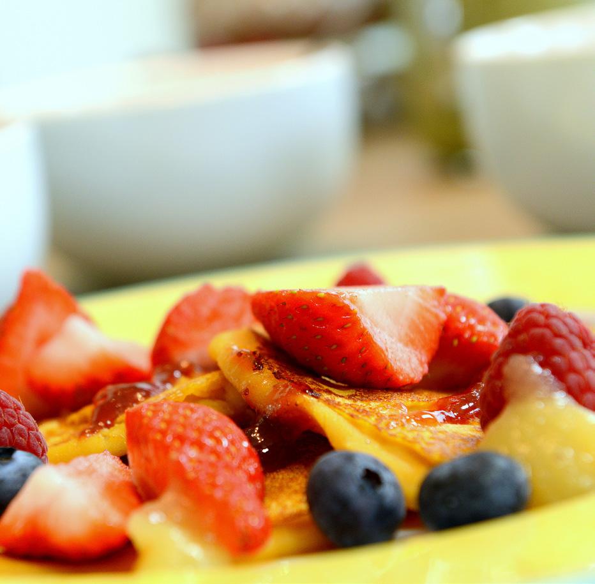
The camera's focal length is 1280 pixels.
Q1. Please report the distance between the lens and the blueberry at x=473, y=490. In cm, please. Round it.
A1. 16 centimetres

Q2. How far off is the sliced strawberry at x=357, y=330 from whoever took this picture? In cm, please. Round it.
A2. 20 centimetres

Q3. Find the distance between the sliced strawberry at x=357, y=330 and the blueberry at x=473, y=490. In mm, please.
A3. 44 millimetres

